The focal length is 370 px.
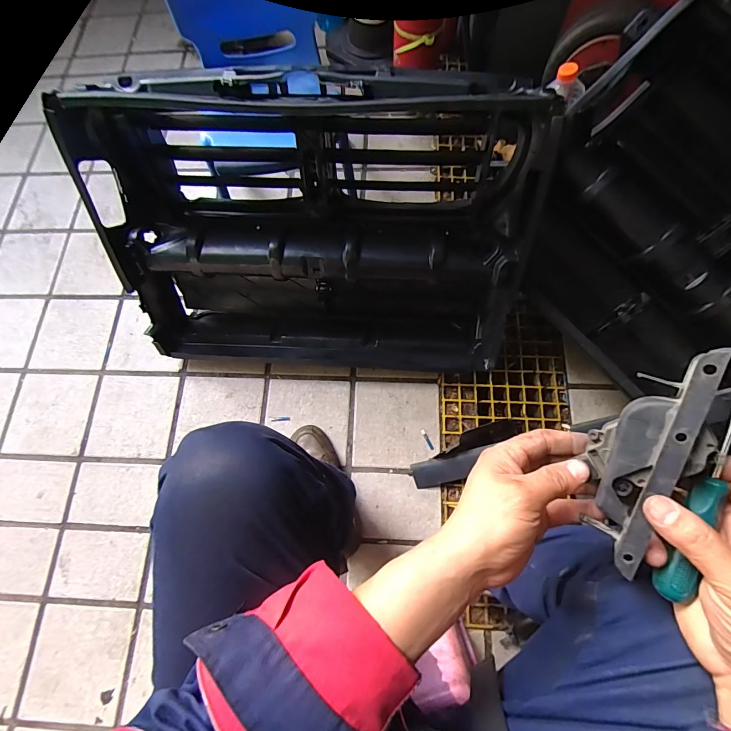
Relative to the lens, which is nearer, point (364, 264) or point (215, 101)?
point (215, 101)

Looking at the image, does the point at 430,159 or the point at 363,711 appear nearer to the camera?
the point at 363,711

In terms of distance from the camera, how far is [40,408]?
93.4cm

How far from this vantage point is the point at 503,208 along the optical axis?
0.72 metres

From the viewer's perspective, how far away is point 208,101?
539mm

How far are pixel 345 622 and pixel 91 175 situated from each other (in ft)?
4.50

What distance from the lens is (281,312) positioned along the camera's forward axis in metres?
0.89

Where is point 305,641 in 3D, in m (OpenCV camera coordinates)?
(-0.044, 0.202, 0.272)

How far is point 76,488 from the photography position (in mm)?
874

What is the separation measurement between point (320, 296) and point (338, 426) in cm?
30.4

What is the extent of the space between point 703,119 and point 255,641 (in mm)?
1107

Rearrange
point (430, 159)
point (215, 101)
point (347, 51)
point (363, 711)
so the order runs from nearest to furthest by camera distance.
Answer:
point (363, 711), point (215, 101), point (430, 159), point (347, 51)

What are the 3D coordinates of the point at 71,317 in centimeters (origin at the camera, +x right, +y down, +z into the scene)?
(-75.6, -12.3, 95.0)

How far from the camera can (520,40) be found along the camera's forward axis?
37.01 inches

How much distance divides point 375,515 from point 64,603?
2.348 feet

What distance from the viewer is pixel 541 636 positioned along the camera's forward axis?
0.41 meters

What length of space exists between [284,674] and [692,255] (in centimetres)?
93.4

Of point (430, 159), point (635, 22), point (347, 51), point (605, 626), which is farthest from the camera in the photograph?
point (347, 51)

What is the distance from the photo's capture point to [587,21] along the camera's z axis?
2.775ft

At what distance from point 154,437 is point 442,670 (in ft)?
2.55

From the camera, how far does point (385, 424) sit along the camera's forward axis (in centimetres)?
86.4

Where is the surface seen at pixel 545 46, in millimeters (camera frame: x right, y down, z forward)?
(457, -810, 939)

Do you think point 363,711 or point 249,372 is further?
point 249,372
